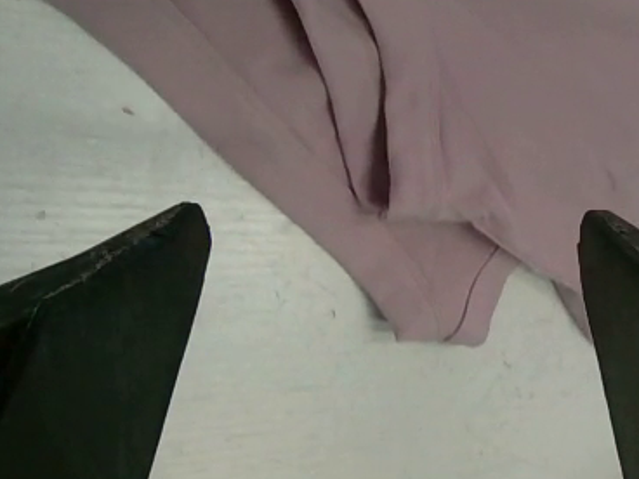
Only counting the approach direction, the fabric at pixel (455, 35) is forward of the fingertip plane by 14.3 cm.
The arm's lateral step to align the jaws with the fabric at pixel (455, 35) is 2.2 cm to the right.
